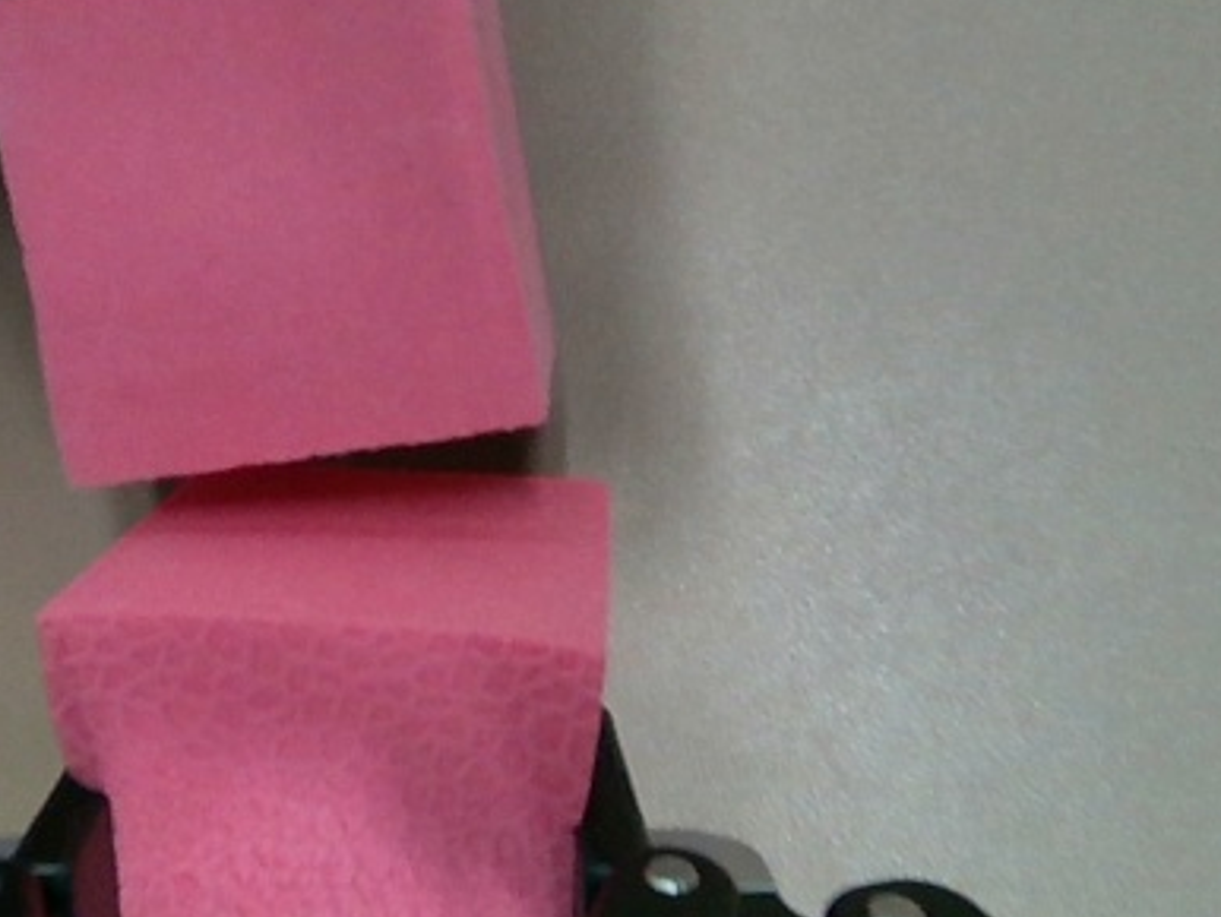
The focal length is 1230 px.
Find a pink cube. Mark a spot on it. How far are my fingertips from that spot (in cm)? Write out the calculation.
Where the fingertips would meet: pixel (354, 760), depth ≈ 16.4 cm
Pink cube: pixel (324, 681), depth ≈ 12.8 cm
Ahead = object depth - fingertip depth = 12.8 - 16.4 = -3.6 cm
Right of the fingertips ≈ -0.1 cm
Down from the fingertips ≈ -2.1 cm
Total distance = √(ahead² + right² + down²) = √((-3.6)² + (-0.1)² + (-2.1)²) = 4.2 cm
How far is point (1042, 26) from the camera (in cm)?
18.3
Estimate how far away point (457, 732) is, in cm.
12.8
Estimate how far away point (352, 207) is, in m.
0.139
